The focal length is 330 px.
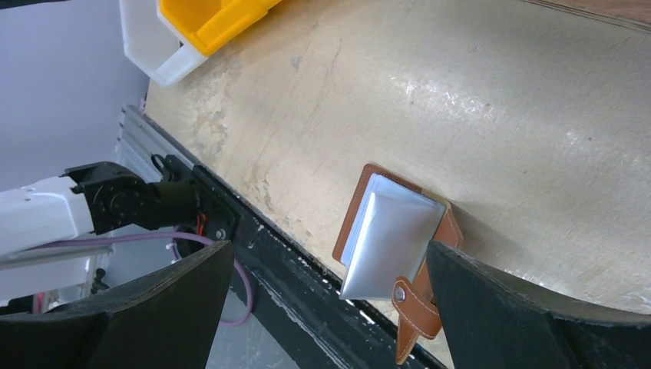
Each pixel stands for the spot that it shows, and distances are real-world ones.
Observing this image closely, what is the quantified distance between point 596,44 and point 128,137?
0.69m

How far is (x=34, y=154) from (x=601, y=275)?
0.78 meters

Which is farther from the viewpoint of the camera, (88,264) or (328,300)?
(88,264)

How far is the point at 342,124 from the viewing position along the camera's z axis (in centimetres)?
33.0

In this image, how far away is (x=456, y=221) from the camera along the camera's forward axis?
0.27 metres

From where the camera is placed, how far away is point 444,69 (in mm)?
266

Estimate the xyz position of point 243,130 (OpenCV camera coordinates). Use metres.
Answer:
(-0.112, -0.075, 0.425)

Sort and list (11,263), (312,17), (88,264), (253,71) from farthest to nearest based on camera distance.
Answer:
(88,264), (11,263), (253,71), (312,17)

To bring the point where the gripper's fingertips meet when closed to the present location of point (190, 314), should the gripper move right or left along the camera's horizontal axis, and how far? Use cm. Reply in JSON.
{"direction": "left", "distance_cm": 4.2}

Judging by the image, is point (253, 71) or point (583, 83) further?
point (253, 71)

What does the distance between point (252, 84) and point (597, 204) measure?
1.187 ft

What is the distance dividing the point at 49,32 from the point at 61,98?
10.4cm

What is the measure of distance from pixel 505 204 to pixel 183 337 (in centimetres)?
22.8

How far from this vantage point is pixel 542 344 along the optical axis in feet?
0.22

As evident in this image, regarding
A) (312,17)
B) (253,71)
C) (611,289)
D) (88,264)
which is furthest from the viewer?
(88,264)

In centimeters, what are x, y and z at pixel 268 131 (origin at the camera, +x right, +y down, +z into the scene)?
(-7.5, -6.9, 39.6)

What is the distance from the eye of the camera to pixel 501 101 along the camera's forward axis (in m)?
0.24

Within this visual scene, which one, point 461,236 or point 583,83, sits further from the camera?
point 461,236

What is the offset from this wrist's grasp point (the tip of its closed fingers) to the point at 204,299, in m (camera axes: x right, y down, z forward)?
(-0.042, 0.011, -0.035)

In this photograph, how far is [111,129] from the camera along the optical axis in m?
0.64

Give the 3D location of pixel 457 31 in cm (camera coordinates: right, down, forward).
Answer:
(9.8, -12.3, 25.8)

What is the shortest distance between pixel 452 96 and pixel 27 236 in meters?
0.42

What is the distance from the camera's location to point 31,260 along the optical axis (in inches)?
24.01

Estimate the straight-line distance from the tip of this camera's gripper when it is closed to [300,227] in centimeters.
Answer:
22.8

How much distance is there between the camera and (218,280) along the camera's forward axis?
126mm

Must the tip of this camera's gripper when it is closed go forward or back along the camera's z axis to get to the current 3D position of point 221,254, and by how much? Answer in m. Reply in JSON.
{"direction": "back", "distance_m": 0.019}

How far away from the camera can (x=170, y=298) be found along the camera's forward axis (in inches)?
3.51
